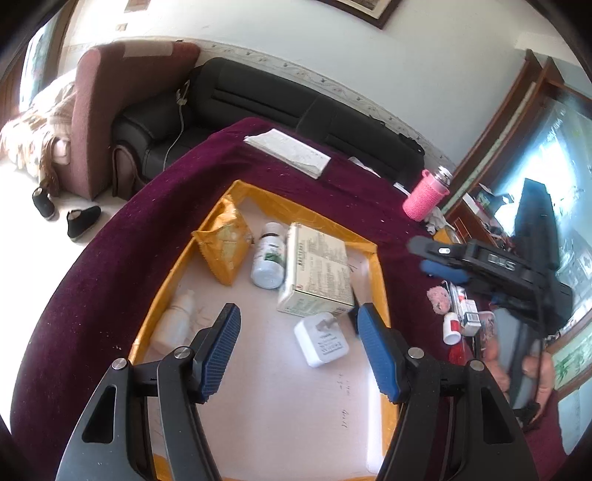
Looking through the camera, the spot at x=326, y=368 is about 0.205 meters away.
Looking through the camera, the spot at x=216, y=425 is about 0.129 meters away.
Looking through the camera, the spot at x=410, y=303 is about 0.344 meters away.
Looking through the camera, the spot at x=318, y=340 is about 0.199 meters away.
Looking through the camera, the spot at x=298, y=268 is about 0.224 meters away.
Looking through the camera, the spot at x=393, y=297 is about 0.332 meters away.
